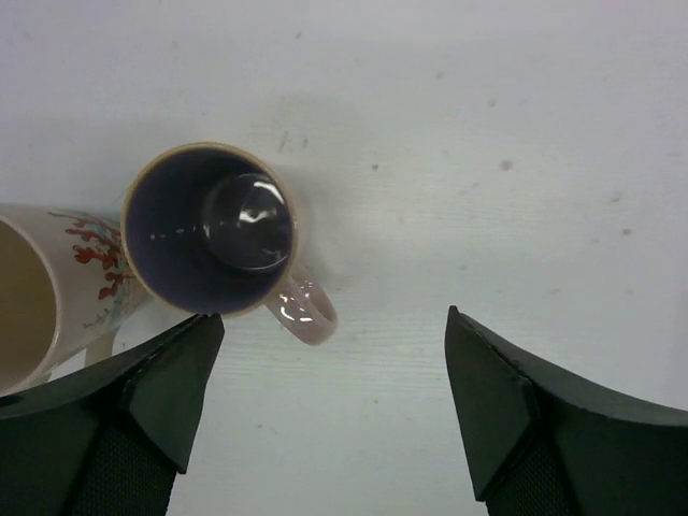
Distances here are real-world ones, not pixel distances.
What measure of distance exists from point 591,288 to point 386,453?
0.21 meters

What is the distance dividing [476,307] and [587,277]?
90 mm

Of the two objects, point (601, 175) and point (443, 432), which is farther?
point (443, 432)

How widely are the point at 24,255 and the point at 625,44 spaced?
1.343ft

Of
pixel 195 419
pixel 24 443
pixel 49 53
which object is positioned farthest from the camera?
pixel 49 53

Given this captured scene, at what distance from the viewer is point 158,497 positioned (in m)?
0.10

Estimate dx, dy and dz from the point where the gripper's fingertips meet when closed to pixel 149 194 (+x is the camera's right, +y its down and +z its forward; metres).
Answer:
(-0.095, -0.059, 0.066)

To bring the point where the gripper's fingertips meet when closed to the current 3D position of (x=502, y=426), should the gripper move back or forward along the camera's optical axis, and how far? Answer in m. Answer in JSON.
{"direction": "back", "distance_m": 0.054}

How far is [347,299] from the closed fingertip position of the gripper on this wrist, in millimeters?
178

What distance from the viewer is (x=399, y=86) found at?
304mm

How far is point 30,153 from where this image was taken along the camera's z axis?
308 mm

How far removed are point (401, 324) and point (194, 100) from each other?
8.99 inches

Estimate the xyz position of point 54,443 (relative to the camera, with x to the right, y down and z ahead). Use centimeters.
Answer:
(-4.7, 2.9, 6.6)

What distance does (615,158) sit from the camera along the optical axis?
313 mm

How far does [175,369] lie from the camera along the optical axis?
113 mm

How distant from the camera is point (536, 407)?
8.0cm

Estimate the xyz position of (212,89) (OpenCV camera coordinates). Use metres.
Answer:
(-0.101, -0.125, 0.303)

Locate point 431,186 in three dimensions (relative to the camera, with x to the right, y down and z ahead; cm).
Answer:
(6.1, -5.6, 31.4)

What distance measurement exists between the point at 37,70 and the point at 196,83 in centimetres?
11.5

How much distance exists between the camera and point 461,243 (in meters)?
0.32

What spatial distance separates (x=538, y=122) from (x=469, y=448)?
26.7 centimetres

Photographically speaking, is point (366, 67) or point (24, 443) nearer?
point (24, 443)

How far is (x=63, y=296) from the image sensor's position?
0.611 ft

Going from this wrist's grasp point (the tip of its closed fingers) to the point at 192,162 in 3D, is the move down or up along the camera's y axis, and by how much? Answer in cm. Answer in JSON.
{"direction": "up", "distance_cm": 7.8}

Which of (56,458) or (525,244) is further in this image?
(525,244)

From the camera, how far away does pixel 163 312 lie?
0.33 m

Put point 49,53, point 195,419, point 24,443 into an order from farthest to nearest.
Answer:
point 49,53 → point 195,419 → point 24,443
